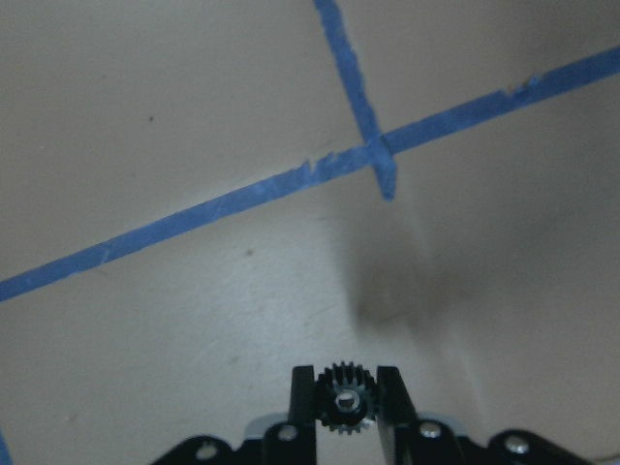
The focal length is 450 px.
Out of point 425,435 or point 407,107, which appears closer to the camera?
point 425,435

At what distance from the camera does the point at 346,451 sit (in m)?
0.205

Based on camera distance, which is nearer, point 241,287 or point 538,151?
point 538,151

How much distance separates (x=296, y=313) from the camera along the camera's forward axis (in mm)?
205

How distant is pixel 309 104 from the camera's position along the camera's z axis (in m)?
0.197

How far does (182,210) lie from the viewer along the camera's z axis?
211 mm

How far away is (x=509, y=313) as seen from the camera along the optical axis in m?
0.188

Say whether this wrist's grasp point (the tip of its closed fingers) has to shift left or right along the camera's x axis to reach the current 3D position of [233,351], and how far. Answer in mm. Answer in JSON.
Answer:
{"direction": "left", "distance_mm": 48}

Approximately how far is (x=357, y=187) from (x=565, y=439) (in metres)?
0.137

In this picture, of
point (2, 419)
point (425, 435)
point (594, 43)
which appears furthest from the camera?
point (2, 419)

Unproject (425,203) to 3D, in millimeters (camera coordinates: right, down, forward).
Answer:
(48, -12, 191)

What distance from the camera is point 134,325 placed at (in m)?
0.221

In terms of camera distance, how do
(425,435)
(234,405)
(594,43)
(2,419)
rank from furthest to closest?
(2,419), (234,405), (594,43), (425,435)

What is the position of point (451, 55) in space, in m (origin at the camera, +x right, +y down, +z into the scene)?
(0.057, -0.073, 0.185)

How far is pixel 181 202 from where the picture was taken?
211 mm

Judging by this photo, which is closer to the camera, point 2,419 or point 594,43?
point 594,43

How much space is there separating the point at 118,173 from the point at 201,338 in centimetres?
8.8

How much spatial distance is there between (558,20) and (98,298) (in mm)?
239

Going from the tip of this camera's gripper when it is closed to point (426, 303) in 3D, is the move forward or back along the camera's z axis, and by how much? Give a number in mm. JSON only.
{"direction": "forward", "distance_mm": 34}

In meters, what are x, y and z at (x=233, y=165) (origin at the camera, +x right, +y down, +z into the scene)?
(-0.036, -0.031, 0.205)

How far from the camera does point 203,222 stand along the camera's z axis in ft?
0.688

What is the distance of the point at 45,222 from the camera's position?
0.226 meters

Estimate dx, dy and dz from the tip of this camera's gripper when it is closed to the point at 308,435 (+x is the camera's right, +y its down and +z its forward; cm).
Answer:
(-1.3, -0.7, -4.7)

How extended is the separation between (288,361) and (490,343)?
89mm

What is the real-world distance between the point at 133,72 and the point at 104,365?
5.68 inches

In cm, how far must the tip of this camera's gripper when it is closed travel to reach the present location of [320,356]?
4.5

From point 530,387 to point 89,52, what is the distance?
9.84 inches
